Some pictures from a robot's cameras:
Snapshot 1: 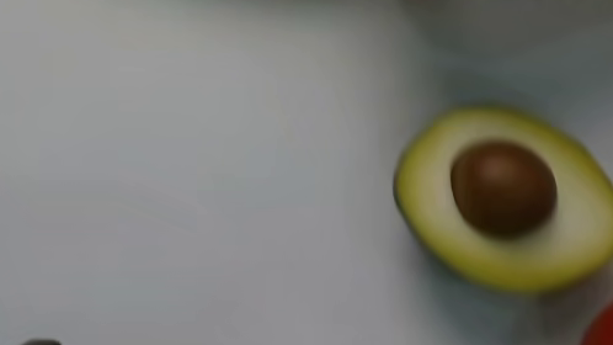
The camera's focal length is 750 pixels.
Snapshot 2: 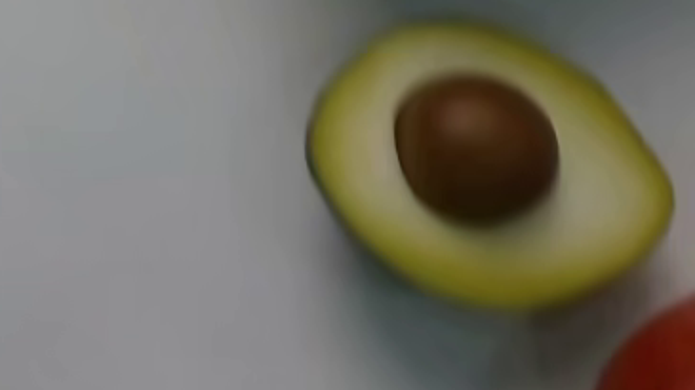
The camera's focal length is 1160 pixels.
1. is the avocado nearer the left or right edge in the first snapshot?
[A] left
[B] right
[B] right
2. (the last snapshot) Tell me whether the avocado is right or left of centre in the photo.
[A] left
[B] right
[B] right
